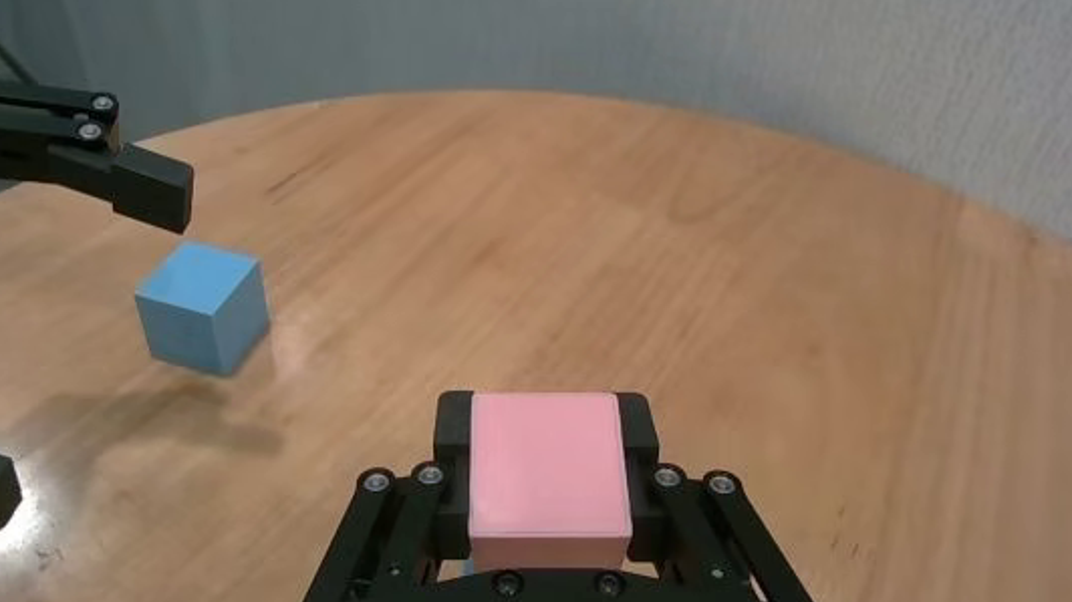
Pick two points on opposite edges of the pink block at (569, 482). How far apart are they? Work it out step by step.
Real size ≈ 2.8 cm
Endpoints: (470, 482), (625, 482)
Size in pixels = 625 - 470 = 155 px
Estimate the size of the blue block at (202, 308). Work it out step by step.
Real size ≈ 4.7 cm
Endpoints: (137, 291), (267, 325)
Size in pixels = sqrt((267 - 137)^2 + (325 - 291)^2) = 134 px
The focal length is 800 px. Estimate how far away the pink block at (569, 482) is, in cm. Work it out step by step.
Depth = focal length * real size / size in pixels = 800 * 2.8 / 155 = 14.5 cm
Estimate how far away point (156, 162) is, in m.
0.189
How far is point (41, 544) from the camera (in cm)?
22.0
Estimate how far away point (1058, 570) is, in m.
0.228
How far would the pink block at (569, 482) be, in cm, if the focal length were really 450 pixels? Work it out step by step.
Depth = focal length * real size / size in pixels = 450 * 2.8 / 155 = 8.1 cm
